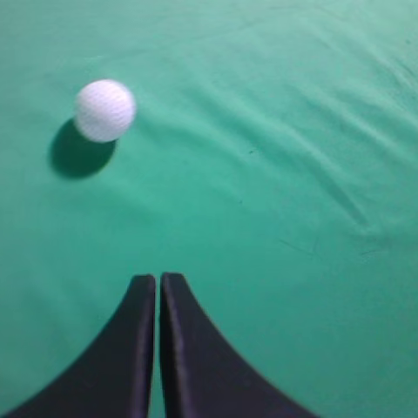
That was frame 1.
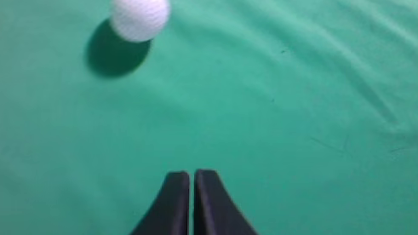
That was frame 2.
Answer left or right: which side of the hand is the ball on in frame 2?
left

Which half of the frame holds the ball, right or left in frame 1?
left

